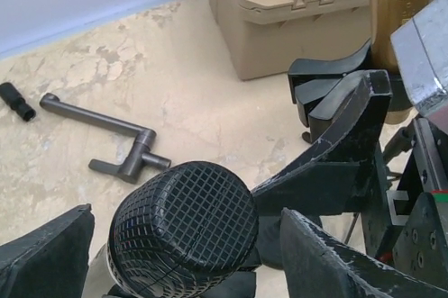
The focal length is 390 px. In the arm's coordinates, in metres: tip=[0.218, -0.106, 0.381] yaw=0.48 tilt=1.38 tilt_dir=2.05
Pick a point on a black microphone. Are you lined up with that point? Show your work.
Black microphone: at (178, 244)
Going straight down, the gripper lands at: (187, 216)
Offset right in the image ~ 0.000 m
Offset up in the image ~ -0.018 m
Image right, in the arm's axes = (cos(yaw), sin(yaw)) = (cos(0.48), sin(0.48)) = (0.887, 0.462)
Image up, in the arm's axes = (-sin(yaw), cos(yaw)) = (-0.462, 0.887)
Move = offset right * image right + offset up * image up = 0.000 * (0.887, 0.462) + (-0.018) * (-0.462, 0.887) = (0.008, -0.016) m
New position = tip + move = (0.218, -0.106) + (0.008, -0.016) = (0.226, -0.122) m
Distance to move = sqrt(0.008**2 + (-0.016)**2) = 0.018 m
Lined up (within 0.02 m)? 0.018 < 0.02, so yes
